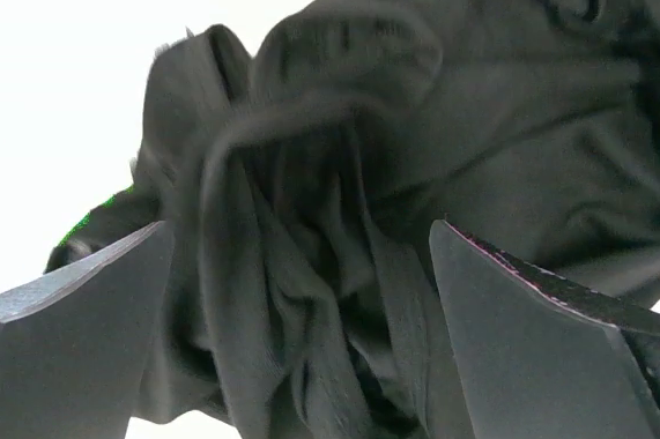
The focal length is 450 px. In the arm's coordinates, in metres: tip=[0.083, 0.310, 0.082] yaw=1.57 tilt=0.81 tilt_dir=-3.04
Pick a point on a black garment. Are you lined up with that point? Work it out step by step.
Black garment: pixel (475, 80)
Going straight down, the gripper lands at: (309, 218)
Error right in the picture ≈ 0.070 m
Error up in the picture ≈ 0.057 m
Picture right, in the arm's axes = (cos(yaw), sin(yaw)) = (cos(1.57), sin(1.57)) = (0.001, 1.000)
Picture up, in the arm's axes = (-sin(yaw), cos(yaw)) = (-1.000, 0.001)
Move = error right * picture right + error up * picture up = 0.070 * (0.001, 1.000) + 0.057 * (-1.000, 0.001) = (-0.057, 0.070) m
New position = tip + move = (0.083, 0.310) + (-0.057, 0.070) = (0.026, 0.380) m
Distance to move = sqrt((-0.057)^2 + 0.070^2) = 0.090 m
Lined up (within 0.02 m)? 0.090 >= 0.02, so no
